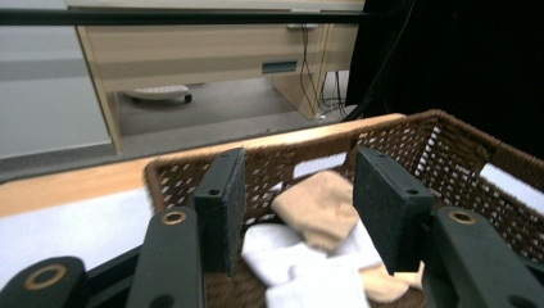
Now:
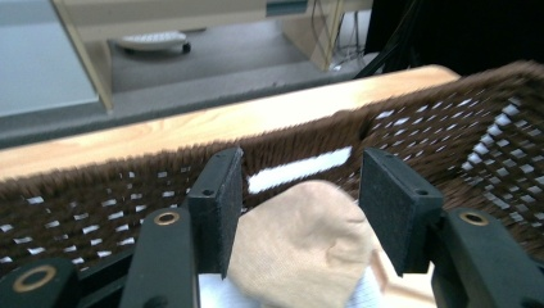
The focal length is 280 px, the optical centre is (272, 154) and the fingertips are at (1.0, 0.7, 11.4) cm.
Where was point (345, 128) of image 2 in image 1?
[342, 141]
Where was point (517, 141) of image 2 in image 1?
[440, 154]
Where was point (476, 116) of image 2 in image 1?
[416, 139]
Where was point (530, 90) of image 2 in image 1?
[440, 124]
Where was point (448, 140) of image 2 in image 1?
[401, 153]
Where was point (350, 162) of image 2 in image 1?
[346, 163]
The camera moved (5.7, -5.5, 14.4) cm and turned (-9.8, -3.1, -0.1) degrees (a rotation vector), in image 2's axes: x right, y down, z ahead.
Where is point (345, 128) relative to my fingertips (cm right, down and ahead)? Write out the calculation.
Match in image 1: (342, 141)
Lens distortion: small
Without the rotation = (342, 141) rotated by (9.8, 3.1, 0.1) degrees = (360, 92)
Disparity in y = 92 - 128 = -36 px
Pixels from centre = 92 - 154 = -62 px
Depth = (focal length × move down - pixels from centre × move ahead) / disparity = (280 × (-5.5) - (-62) × 14.4) / (-36) = (-1540 - (-892.8)) / (-36) = -647.2 / (-36) = 18.0 cm
Right of the camera = (x - centre x) × depth / focal length = (345 - 272) × 18.0 / 280 = 4.7 cm
Down from the camera = (y - centre y) × depth / focal length = (128 - 154) × 18.0 / 280 = -1.7 cm
Offset = (right, down, depth) - fingertips = (4.7, -1.7, 18.0) - (1.0, 0.7, 11.4) = (3.7, -2.4, 6.6) cm
Is that point where the fingertips would close? no
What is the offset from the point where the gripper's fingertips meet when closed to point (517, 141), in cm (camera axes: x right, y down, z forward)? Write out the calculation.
Match in image 1: (440, 154)
Lens distortion: small
Without the rotation = (440, 154) rotated by (9.8, 3.1, 0.1) degrees = (464, 105)
Disparity in x = 464 - 517 = -53 px
Pixels from centre = 464 - 272 = 192 px
Depth = (focal length × move right - pixels from centre × move ahead) / disparity = (280 × 5.7 - 192 × 14.4) / (-53) = (1596 - 2764.8) / (-53) = -1168.8 / (-53) = 22.1 cm
Right of the camera ≈ 19.6 cm
Down from the camera ≈ -1.0 cm
Offset = (right, down, depth) - fingertips = (19.6, -1.0, 22.1) - (1.0, 0.7, 11.4) = (18.6, -1.7, 10.7) cm
Is that point where the fingertips would close? no
